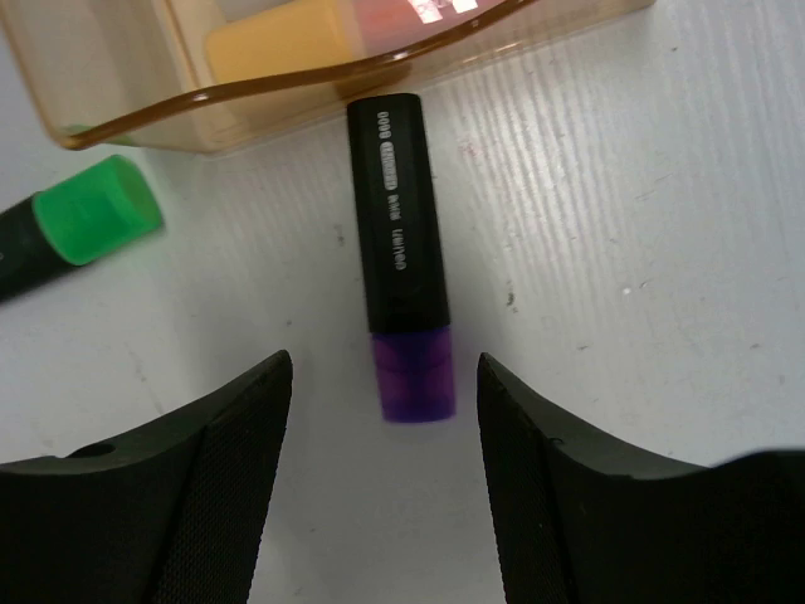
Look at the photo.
What is the separation between the fingertips and the purple-capped highlighter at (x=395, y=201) in cm? Roughly is fine. Just the number. -> 5
Which direction and how far sideways to align the fingertips with the purple cap in cm? Roughly is fine. -> right: 1
